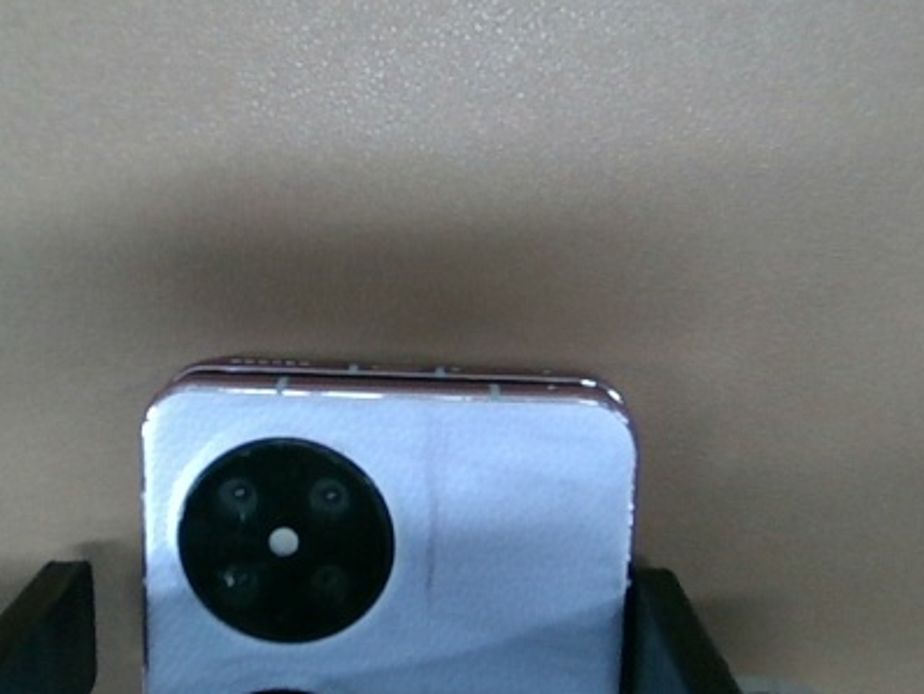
- gripper aim correction toward the lilac-white phone: right 0.5 centimeters; up 1.6 centimeters
